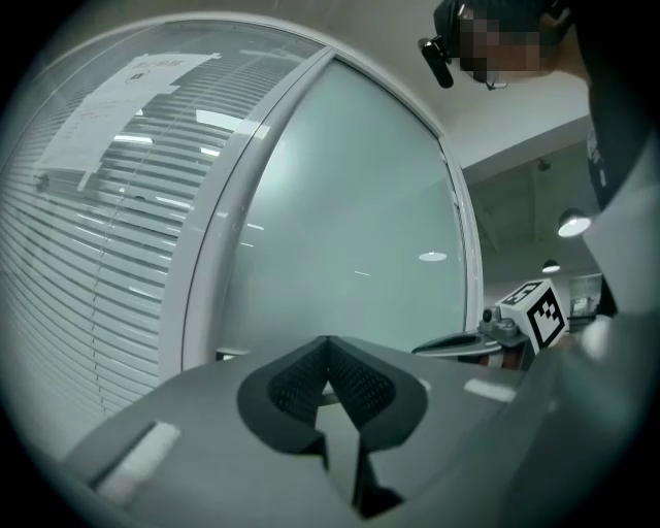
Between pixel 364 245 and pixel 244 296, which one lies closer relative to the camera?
pixel 244 296

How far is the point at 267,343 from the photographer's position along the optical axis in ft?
0.754

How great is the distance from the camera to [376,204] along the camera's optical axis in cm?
36.9

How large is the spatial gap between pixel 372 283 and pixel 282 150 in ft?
1.142

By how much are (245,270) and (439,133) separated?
4.069 feet

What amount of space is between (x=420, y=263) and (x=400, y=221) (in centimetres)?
13.5

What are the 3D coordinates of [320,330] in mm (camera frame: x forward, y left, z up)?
(271, 16, -128)

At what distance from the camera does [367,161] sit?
382mm

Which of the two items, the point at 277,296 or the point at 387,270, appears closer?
the point at 277,296

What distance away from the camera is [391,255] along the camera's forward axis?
366 millimetres

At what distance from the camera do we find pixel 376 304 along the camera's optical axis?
329 mm

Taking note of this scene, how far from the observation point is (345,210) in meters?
0.327

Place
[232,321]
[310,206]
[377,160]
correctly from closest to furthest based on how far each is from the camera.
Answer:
[232,321], [310,206], [377,160]

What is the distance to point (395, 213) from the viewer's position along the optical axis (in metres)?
0.394

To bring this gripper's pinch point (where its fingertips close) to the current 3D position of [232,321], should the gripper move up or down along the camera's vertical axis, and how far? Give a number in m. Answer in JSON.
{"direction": "down", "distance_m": 0.041}

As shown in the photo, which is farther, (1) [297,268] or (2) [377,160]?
(2) [377,160]

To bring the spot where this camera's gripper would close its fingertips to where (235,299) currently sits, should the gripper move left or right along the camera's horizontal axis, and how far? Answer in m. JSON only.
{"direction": "left", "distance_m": 0.154}

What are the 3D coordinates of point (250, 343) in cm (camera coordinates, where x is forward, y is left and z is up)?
(21.8, 12.8, -13.4)

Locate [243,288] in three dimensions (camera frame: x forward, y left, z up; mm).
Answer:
(228, 136, -44)

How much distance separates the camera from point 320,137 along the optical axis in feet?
1.077

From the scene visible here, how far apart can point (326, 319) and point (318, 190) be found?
0.845ft

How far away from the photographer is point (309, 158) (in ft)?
1.009

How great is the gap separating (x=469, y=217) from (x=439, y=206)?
0.240m

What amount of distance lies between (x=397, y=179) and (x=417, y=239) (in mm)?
193

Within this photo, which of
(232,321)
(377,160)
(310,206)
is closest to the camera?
(232,321)

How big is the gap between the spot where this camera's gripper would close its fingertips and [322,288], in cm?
17.5

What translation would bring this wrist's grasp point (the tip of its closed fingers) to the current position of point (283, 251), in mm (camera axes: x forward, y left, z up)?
(152, 88, 70)
